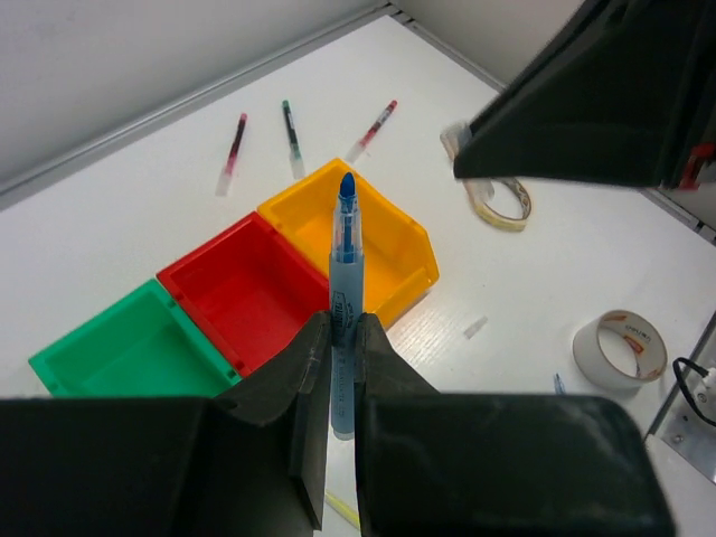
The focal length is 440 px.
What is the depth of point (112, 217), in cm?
52.0
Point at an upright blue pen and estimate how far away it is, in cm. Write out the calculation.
Position in the image: (345, 280)
Endpoints: (330, 306), (363, 306)
Apparent size = 363 - 330 = 33 px
Actual size ≈ 1.0 cm
Distance = focal length × actual size / apparent size = 440 × 1.0 / 33 = 13.3 cm
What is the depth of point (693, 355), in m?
0.530
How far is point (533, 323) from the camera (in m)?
0.523
